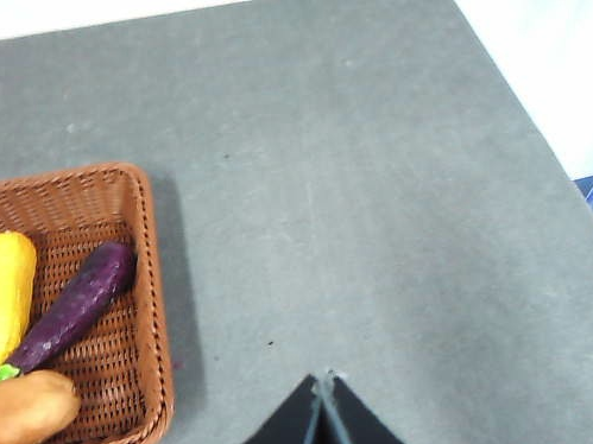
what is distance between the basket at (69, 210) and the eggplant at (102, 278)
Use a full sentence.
The direct distance between the basket at (69, 210) and the eggplant at (102, 278) works out to 10.5 cm.
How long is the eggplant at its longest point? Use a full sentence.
The longest measurement of the eggplant is around 14.4 cm.
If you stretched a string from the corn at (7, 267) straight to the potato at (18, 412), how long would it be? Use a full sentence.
The distance from the corn at (7, 267) to the potato at (18, 412) is 14.6 cm.
